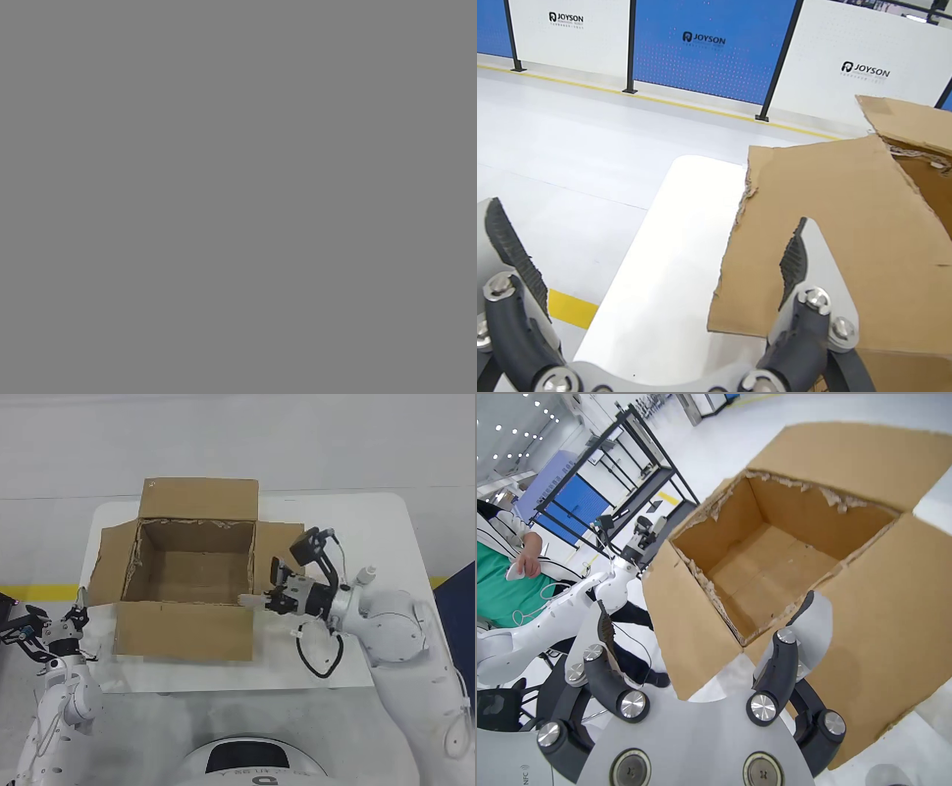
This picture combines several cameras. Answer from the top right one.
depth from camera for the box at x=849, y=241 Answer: 19 centimeters
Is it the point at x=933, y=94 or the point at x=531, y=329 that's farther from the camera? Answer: The point at x=933, y=94
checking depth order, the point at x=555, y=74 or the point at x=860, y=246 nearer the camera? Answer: The point at x=860, y=246
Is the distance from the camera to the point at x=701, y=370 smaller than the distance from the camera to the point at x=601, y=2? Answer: Yes
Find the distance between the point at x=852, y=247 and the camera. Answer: 19 centimeters
